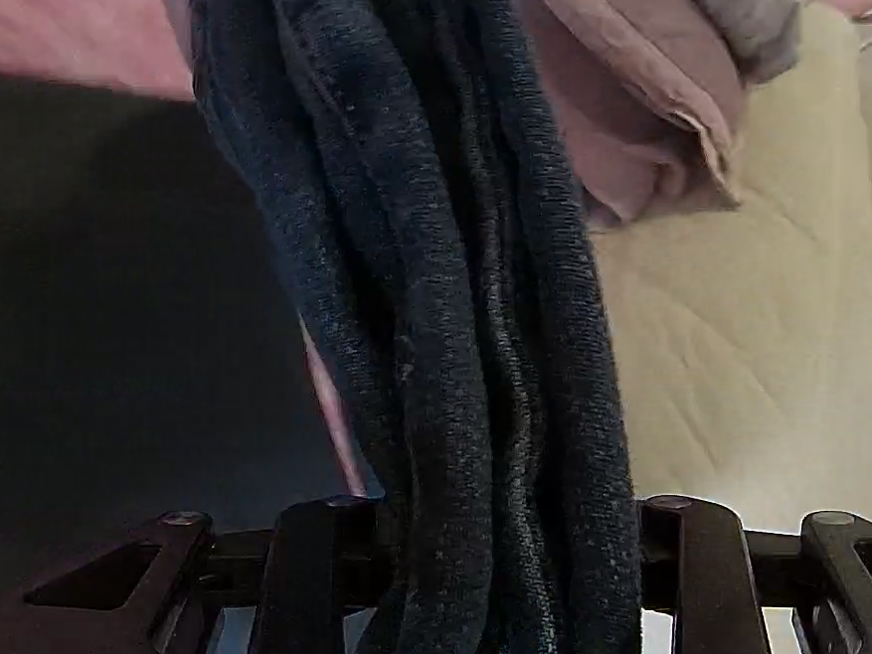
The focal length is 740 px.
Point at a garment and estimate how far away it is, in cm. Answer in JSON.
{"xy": [369, 90], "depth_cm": 9.3}
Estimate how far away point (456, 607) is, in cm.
8.7
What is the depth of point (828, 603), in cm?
7.2
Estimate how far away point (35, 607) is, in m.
0.060
